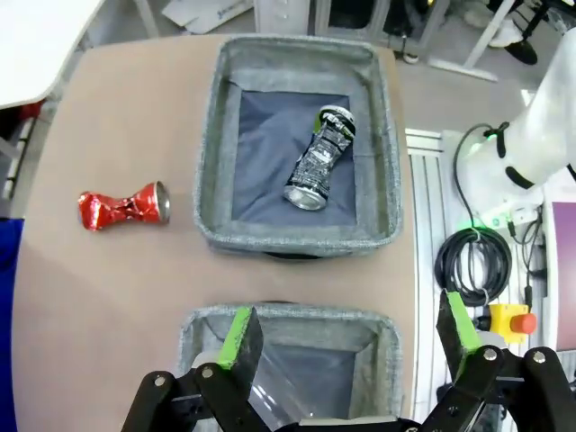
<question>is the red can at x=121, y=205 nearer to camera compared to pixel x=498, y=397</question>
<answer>no</answer>
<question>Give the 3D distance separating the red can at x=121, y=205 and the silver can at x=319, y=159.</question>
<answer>approx. 25.6cm</answer>
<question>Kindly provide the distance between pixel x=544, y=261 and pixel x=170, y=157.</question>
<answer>approx. 75.1cm</answer>
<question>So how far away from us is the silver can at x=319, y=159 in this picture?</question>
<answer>approx. 39.5cm</answer>
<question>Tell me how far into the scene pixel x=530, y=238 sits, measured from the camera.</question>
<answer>approx. 55.6cm</answer>
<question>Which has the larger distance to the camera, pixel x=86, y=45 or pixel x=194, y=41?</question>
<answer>pixel x=86, y=45</answer>
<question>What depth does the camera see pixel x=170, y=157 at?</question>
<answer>approx. 44.3cm</answer>
